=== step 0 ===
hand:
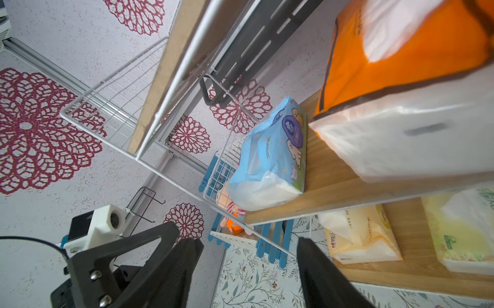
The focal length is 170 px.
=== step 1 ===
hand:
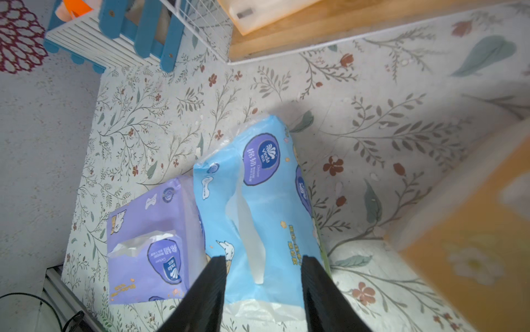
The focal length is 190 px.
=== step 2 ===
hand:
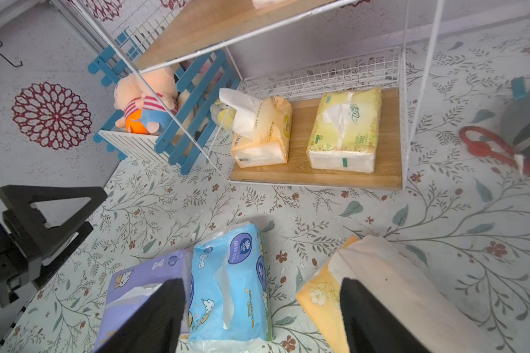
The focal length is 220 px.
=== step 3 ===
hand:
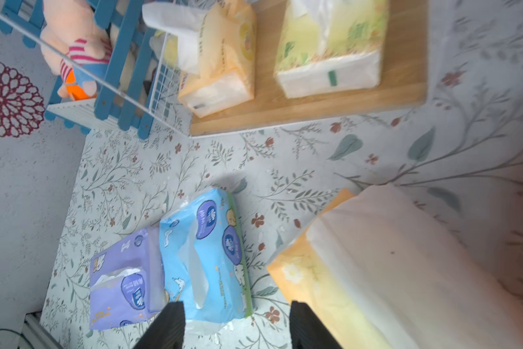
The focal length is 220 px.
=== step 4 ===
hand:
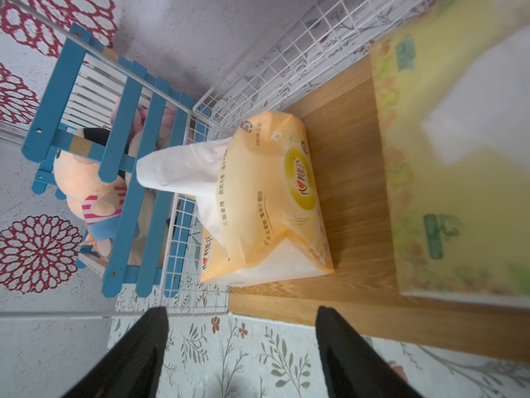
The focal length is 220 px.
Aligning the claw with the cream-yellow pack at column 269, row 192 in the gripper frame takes 18mm to the right and 23mm up.
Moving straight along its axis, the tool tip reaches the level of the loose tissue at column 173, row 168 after 115mm.
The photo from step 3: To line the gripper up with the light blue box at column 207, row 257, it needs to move 33mm to the left.
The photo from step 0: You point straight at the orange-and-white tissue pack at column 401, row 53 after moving 78mm to the right and 90mm up.
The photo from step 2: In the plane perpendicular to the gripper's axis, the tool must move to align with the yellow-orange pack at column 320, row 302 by 61mm to the right and 130mm down.
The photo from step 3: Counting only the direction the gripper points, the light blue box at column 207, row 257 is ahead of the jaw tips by 121mm.
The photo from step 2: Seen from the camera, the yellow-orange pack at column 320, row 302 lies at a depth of 228mm.
